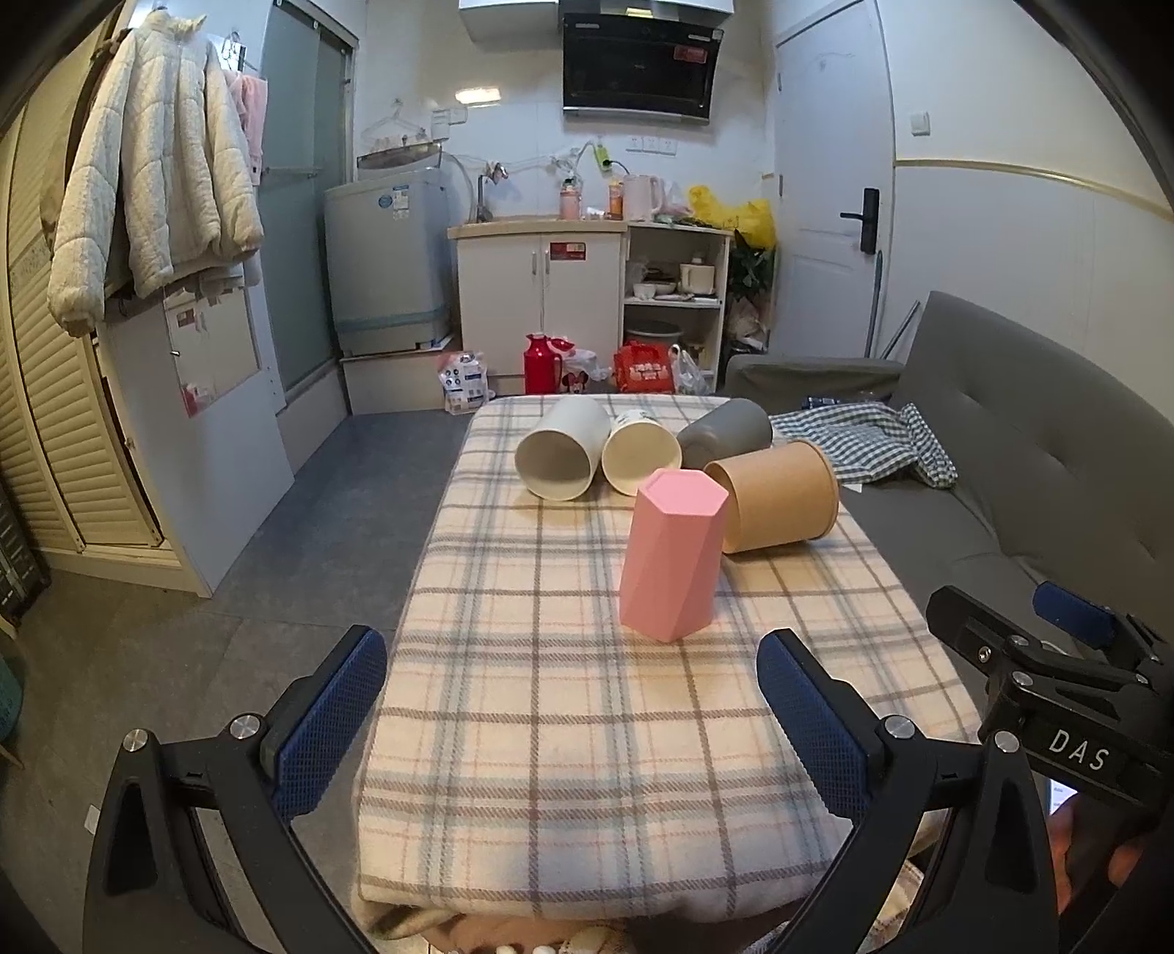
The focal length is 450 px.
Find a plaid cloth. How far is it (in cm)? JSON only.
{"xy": [556, 763], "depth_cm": 20.7}
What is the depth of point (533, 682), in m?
0.252
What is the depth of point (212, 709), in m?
0.661
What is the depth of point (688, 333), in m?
2.078
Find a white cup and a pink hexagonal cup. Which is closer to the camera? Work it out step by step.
White cup: pixel (642, 445), depth ≈ 40.0 cm
Pink hexagonal cup: pixel (679, 521), depth ≈ 23.6 cm
Depths: 23.6 < 40.0
Closer: pink hexagonal cup
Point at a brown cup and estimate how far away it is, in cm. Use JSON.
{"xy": [784, 492], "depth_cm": 30.7}
